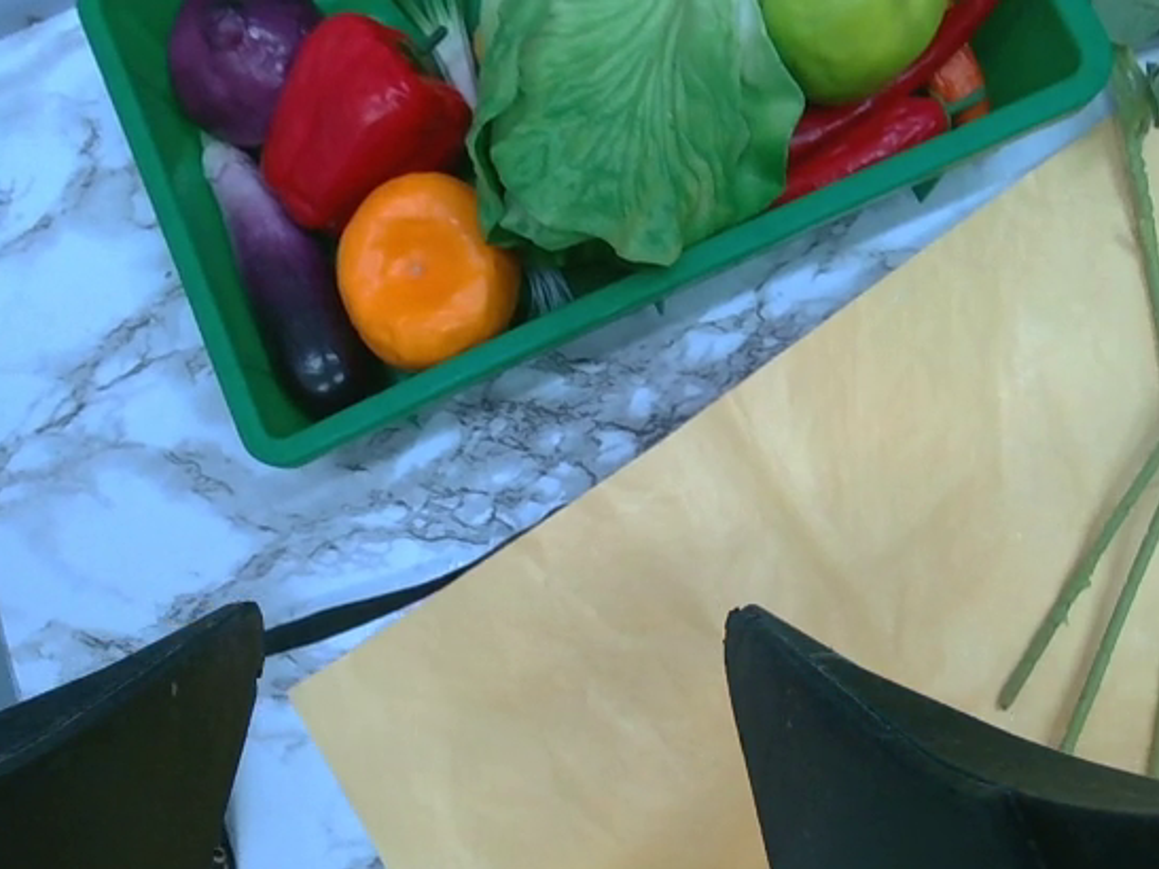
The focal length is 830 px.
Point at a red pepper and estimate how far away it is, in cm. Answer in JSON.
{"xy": [361, 121], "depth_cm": 34.2}
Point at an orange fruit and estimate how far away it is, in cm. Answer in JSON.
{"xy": [426, 291], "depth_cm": 34.6}
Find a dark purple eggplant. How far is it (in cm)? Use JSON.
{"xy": [323, 361], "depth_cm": 36.6}
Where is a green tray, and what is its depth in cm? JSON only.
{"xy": [1043, 51], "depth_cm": 32.4}
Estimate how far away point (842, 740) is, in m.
0.10
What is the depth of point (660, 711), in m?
0.38
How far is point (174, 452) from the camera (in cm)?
41.9
